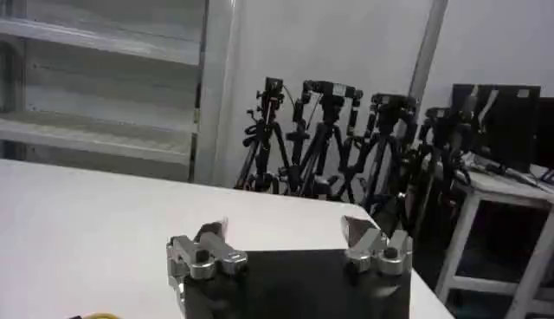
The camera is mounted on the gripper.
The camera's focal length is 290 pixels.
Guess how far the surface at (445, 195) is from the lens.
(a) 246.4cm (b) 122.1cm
b
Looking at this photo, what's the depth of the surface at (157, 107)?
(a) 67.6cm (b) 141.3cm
b
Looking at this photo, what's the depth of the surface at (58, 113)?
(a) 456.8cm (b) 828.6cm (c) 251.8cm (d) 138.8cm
d
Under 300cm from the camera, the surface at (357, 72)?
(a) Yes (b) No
a
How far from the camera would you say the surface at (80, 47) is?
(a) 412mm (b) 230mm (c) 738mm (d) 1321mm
d
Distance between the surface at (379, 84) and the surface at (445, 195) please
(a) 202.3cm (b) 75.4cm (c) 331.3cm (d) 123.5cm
b
